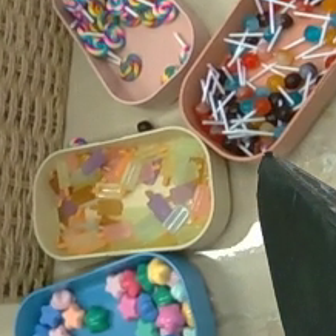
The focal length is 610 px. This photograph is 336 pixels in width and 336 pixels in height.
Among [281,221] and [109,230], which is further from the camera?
[109,230]

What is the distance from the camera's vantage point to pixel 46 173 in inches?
23.23

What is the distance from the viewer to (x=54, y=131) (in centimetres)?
61.4

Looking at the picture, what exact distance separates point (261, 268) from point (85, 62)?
275 mm

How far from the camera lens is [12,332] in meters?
0.630

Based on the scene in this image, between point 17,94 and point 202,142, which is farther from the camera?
point 17,94

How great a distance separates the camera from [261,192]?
154 millimetres

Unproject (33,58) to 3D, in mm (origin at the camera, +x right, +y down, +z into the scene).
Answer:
(-133, -109, 584)

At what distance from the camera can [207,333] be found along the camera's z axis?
0.502 m

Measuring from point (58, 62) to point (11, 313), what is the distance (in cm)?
26.4

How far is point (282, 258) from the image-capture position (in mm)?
132

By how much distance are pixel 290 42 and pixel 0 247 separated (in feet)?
1.033

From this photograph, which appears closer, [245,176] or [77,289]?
[245,176]

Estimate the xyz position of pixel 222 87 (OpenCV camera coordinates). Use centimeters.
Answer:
(4.6, -7.0, 52.2)

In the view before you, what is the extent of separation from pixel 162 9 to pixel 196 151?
0.143 meters

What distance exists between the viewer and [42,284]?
59.8 centimetres

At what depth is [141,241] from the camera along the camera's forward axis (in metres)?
0.555

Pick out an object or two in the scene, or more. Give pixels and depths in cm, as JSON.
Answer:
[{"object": "blue tray", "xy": [109, 330], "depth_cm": 56.5}, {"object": "yellow tray", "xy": [126, 193], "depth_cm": 57.0}, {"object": "brown tray", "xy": [279, 50], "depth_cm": 51.0}, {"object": "pink tray", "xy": [117, 11], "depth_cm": 58.4}]
